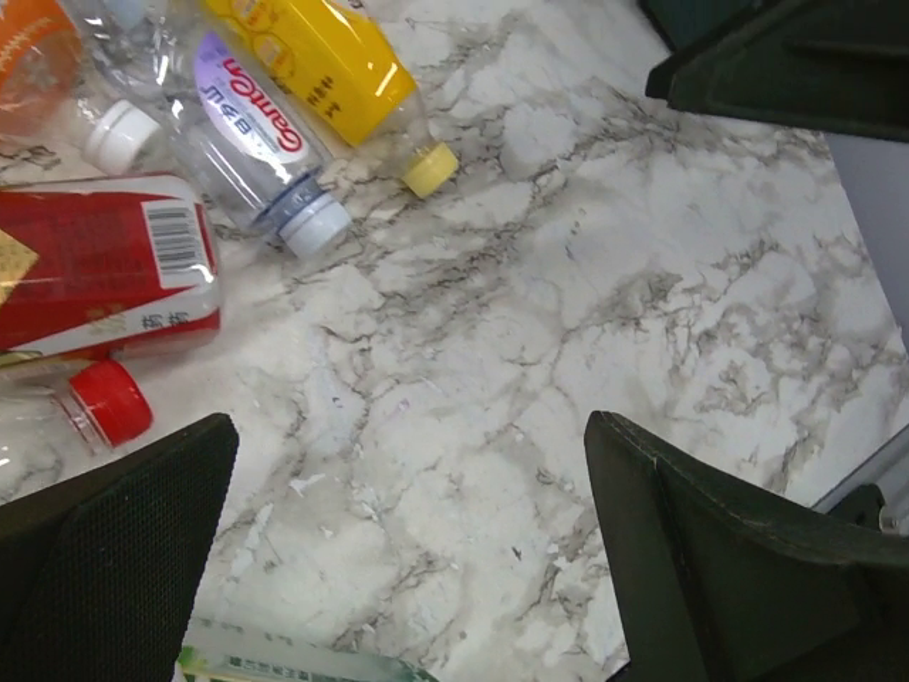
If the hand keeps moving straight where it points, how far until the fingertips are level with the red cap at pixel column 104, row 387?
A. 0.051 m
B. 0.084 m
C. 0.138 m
A
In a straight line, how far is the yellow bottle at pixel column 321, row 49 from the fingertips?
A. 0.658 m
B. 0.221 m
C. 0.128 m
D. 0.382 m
B
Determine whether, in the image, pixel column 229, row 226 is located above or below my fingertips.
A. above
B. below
A
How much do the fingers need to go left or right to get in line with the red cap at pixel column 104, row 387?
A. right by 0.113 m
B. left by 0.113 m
B
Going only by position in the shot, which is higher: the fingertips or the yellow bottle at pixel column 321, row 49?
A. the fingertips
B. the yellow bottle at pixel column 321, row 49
B
